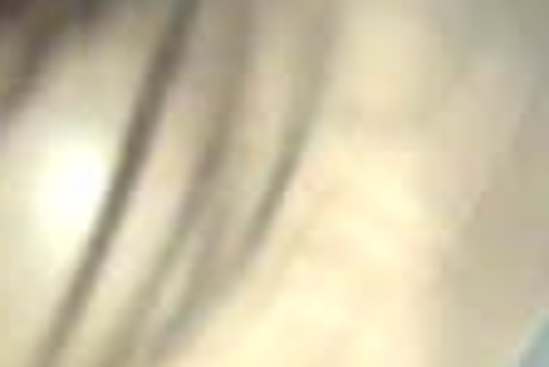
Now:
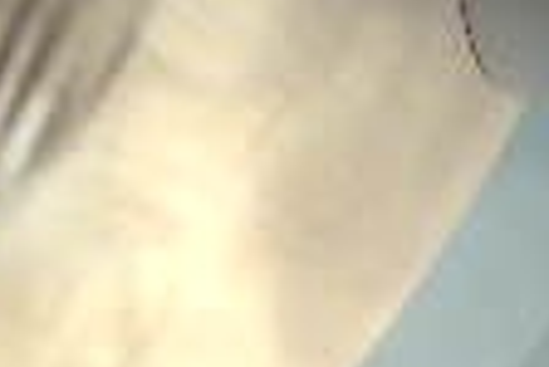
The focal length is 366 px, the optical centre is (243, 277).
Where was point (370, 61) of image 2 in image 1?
[525, 37]
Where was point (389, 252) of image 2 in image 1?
[538, 259]
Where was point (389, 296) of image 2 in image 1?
[532, 310]
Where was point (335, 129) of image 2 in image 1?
[501, 117]
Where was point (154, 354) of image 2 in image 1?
out of view
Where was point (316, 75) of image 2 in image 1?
[482, 52]
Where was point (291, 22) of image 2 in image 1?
out of view
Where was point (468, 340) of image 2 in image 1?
out of view
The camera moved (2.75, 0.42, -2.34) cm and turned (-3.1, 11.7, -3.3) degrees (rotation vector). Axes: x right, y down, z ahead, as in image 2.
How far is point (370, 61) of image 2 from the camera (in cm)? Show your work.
Match in image 1: (525, 37)
Lens distortion: too large to triangulate
Depth: about 11.8 cm
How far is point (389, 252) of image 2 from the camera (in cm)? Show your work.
Match in image 1: (538, 259)
Lens distortion: too large to triangulate
Depth: about 19.3 cm
